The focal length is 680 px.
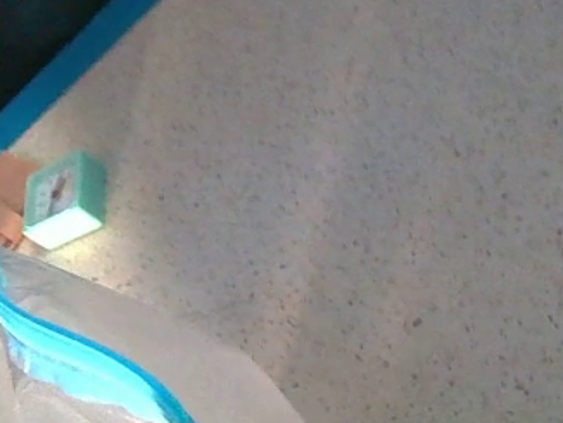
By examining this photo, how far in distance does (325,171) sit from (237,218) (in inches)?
2.67

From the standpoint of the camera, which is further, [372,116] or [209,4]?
[209,4]

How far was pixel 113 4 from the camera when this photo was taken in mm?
657

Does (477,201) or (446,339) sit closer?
(446,339)

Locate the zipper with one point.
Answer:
(94,358)

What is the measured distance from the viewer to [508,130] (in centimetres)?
40.3

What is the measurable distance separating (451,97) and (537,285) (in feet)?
0.438

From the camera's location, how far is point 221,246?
45.9 centimetres

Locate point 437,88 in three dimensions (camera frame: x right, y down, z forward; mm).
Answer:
(97, -76, 438)

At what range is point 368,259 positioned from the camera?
0.407 m

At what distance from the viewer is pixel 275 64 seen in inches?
20.16

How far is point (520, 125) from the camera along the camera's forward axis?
40.2 centimetres

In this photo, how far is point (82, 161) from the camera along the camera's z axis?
0.525 m

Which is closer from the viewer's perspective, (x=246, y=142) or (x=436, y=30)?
(x=436, y=30)

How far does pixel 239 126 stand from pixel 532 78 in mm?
199

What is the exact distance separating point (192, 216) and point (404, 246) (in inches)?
6.29

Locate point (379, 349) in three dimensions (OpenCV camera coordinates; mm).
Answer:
(54, 77, 379)

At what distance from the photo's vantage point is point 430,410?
0.352 m
